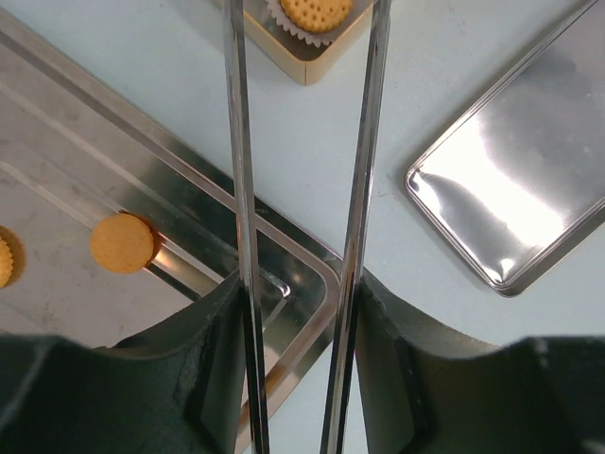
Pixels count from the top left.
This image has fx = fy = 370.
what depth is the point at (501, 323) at about 271 mm
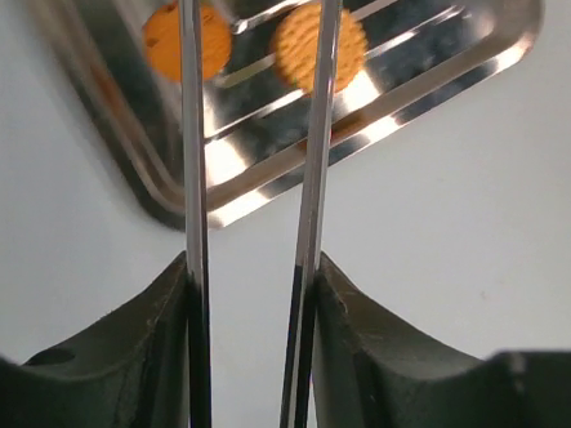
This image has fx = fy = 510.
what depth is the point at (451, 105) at about 298 mm
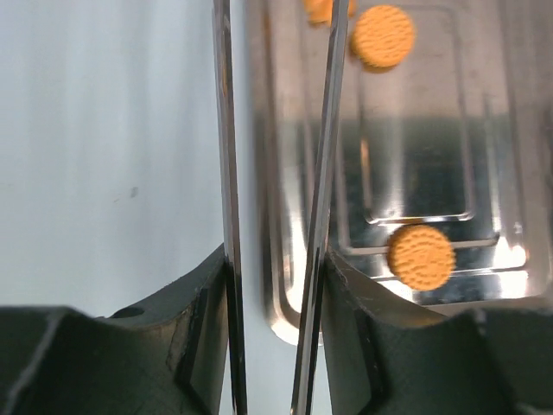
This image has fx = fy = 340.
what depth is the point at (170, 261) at about 246 mm
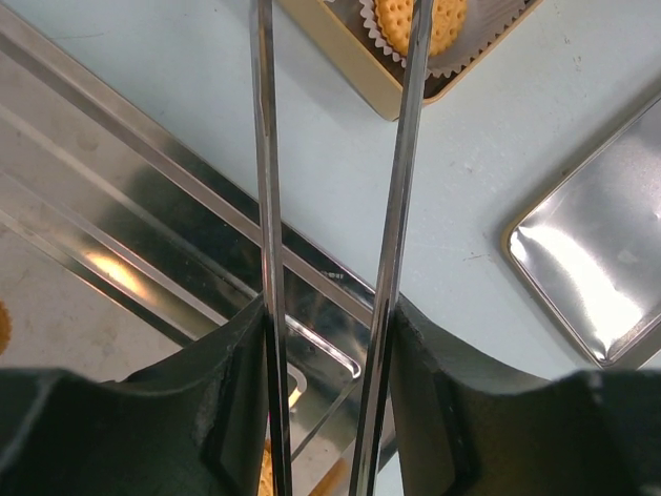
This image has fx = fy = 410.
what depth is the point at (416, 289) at about 234 mm
